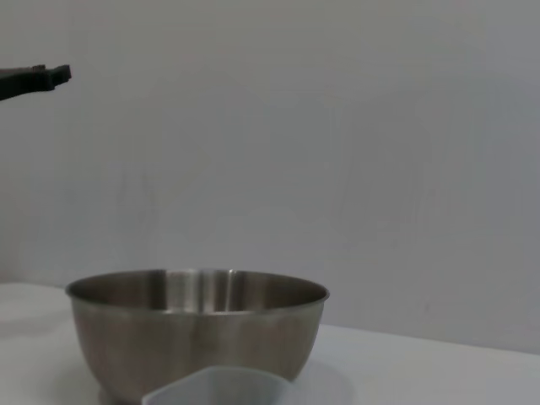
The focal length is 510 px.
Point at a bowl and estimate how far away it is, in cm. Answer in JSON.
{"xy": [197, 329], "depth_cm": 37.2}
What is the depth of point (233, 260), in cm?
76.1
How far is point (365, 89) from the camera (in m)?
0.67
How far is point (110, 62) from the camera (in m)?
0.82
